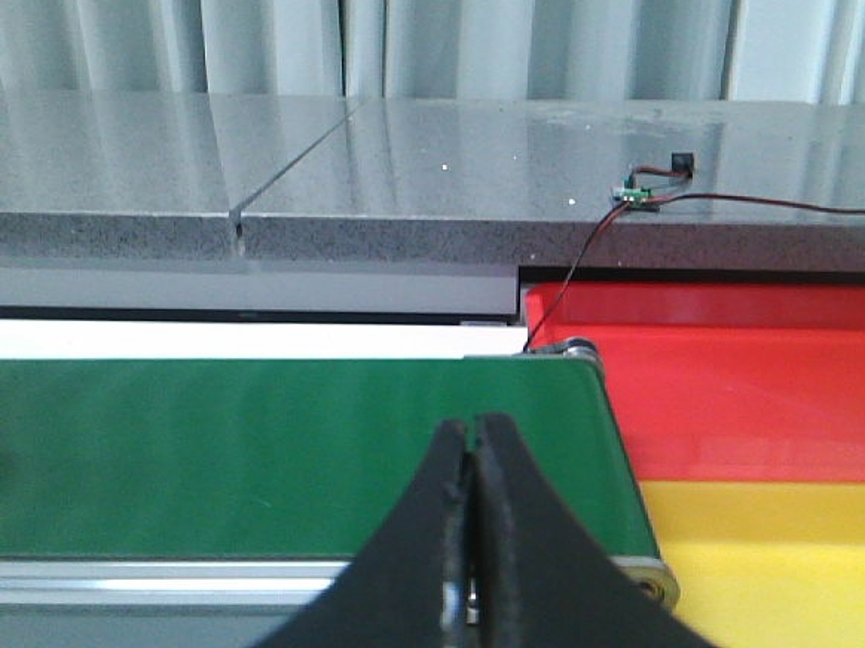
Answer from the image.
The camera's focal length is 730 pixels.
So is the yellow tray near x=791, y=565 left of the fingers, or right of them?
right
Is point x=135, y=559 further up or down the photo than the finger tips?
down
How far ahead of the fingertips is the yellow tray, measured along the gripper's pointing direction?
about 0.189 m
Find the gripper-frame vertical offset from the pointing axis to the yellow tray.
0.187 m down
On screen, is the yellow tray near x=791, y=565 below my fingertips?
yes
